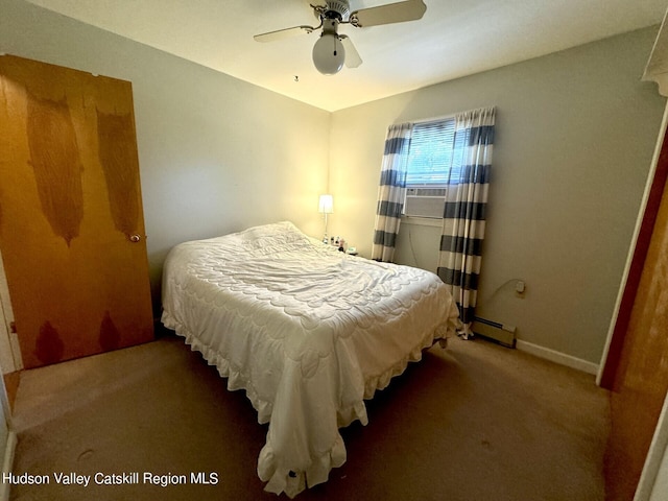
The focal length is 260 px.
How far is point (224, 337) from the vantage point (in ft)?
5.13

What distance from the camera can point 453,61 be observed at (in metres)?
2.34

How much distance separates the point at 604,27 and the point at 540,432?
2.72 meters

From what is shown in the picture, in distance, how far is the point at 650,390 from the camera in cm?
100

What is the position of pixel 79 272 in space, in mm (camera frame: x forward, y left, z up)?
(1985, 1932, -171)

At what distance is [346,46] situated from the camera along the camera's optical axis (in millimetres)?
1806

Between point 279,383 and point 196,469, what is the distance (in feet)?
2.07

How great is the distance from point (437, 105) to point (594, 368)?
9.19 ft

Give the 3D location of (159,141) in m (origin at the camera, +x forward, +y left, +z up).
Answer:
(2.43, 1.62, 1.01)

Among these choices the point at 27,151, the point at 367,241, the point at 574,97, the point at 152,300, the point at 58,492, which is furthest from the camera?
the point at 367,241

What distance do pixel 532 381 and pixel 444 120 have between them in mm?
2553

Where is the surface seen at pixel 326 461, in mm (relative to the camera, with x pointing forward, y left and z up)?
(1113, 33, -901)

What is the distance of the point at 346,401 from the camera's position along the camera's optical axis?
1.25 metres

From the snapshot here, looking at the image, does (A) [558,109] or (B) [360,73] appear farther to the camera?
(B) [360,73]

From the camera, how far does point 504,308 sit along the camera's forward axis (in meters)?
2.55

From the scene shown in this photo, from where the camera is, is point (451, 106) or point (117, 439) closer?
point (117, 439)

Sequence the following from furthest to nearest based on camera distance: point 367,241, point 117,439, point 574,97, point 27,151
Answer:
point 367,241
point 574,97
point 27,151
point 117,439

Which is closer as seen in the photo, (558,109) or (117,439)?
(117,439)

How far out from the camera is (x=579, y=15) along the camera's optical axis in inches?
67.3

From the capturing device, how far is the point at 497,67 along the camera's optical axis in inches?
95.1

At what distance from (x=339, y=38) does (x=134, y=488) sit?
2.62 metres

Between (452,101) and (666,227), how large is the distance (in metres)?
2.03

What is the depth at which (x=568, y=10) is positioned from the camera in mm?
1679
